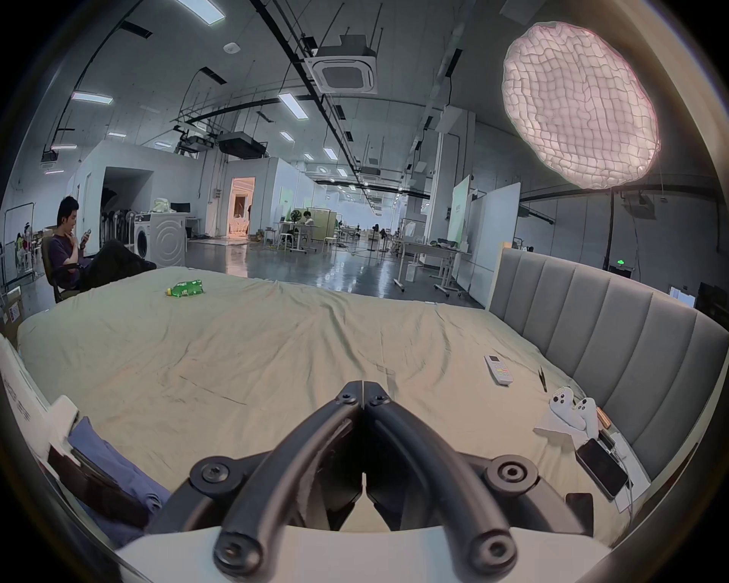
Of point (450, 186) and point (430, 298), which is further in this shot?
point (450, 186)

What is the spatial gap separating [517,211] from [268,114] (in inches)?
299.56

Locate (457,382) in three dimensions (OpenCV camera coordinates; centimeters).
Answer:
(22.2, 21.7, 45.7)

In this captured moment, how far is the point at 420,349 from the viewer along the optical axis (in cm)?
59.4

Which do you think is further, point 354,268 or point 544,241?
point 544,241

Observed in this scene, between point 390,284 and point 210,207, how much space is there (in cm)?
677.5

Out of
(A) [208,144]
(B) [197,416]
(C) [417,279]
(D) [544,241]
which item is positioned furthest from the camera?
(D) [544,241]

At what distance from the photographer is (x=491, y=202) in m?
2.808

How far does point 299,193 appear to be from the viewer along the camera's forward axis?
274.75 inches

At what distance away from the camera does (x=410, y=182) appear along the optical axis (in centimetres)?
692.2

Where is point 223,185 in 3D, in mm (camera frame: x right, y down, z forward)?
(-5103, -3819, 6065)

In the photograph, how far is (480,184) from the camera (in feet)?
20.374

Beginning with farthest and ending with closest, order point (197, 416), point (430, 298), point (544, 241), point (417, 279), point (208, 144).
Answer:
point (544, 241) > point (208, 144) > point (417, 279) > point (430, 298) > point (197, 416)

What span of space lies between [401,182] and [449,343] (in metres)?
7.896

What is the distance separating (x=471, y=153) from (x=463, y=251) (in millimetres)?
4020

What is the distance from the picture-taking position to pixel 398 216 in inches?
281.61

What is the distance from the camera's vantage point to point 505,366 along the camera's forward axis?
1.688 feet

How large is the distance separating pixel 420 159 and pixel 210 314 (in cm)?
758.2

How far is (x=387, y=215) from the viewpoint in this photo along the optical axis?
7199mm

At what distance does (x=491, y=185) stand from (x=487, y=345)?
7.900 metres

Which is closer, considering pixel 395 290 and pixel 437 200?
pixel 395 290

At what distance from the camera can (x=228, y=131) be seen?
5.007m

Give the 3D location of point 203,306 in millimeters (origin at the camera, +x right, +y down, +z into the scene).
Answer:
(-573, 52, 626)
